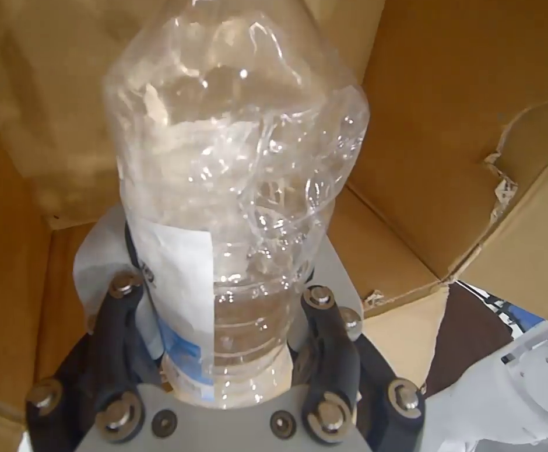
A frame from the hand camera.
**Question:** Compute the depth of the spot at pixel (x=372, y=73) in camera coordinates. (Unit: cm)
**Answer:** 24.7

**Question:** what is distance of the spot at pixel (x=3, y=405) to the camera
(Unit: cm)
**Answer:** 10.0

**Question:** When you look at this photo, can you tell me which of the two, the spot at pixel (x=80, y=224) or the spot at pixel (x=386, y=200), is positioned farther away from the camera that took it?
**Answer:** spot at pixel (x=386, y=200)

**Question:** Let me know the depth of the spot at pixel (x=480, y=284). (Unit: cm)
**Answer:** 23.5

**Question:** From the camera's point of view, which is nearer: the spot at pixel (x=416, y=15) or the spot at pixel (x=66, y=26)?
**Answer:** spot at pixel (x=66, y=26)

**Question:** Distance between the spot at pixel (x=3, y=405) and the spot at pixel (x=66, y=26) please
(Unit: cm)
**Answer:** 20.2

